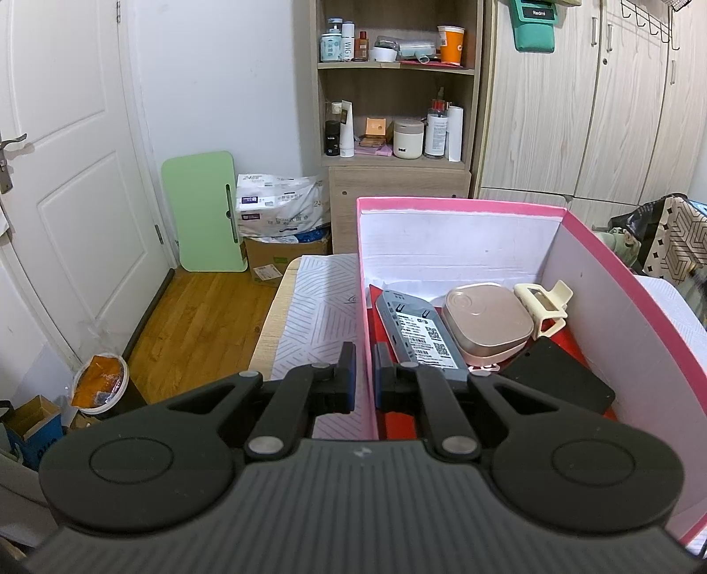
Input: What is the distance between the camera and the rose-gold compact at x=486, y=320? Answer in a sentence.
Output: The depth at the rose-gold compact at x=486, y=320 is 268 millimeters.
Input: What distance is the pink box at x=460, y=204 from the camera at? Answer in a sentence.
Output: Looking through the camera, the pink box at x=460, y=204 is about 280 millimeters away.
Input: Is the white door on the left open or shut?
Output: The white door is shut.
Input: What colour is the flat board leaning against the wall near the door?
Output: The board leaning against the wall is light green.
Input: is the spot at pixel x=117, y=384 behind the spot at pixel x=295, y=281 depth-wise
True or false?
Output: True
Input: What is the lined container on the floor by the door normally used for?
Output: It is normally used for holding rubbish.
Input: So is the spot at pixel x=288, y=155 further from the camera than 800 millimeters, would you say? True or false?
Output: True
